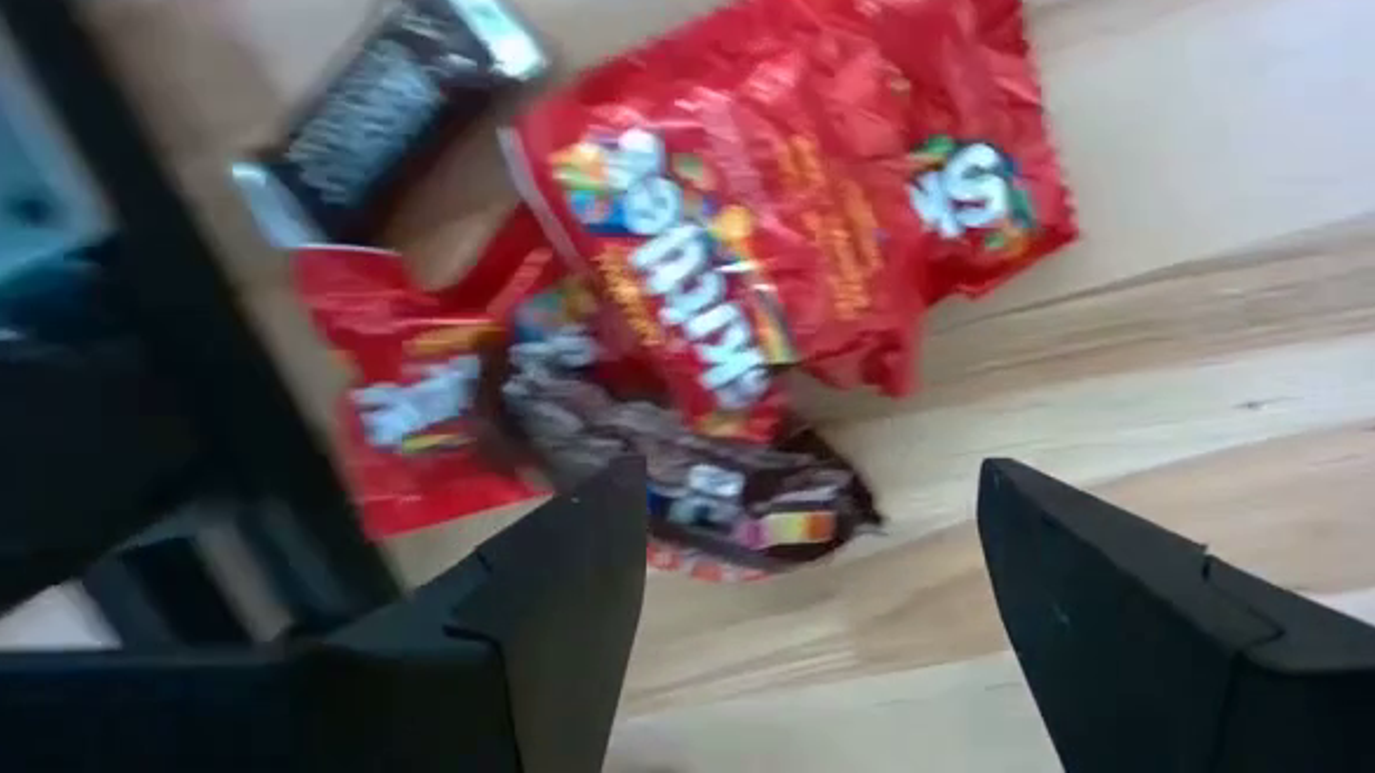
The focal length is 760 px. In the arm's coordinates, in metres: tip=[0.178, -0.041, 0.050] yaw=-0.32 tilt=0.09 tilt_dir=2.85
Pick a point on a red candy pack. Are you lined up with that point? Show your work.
Red candy pack: pixel (790, 172)
Going straight down, the gripper lands at: (818, 388)
Error right in the picture ≈ -0.006 m
Error up in the picture ≈ 0.040 m
Picture right, in the arm's axes = (cos(yaw), sin(yaw)) = (cos(-0.32), sin(-0.32)) = (0.949, -0.315)
Picture up, in the arm's axes = (-sin(yaw), cos(yaw)) = (0.315, 0.949)
Move = error right * picture right + error up * picture up = -0.006 * (0.949, -0.315) + 0.040 * (0.315, 0.949) = (0.007, 0.040) m
New position = tip + move = (0.178, -0.041) + (0.007, 0.040) = (0.185, -0.001) m
Length of the move = sqrt(0.007^2 + 0.040^2) = 0.041 m
Lined up (within 0.02 m)? 0.041 >= 0.02, so no
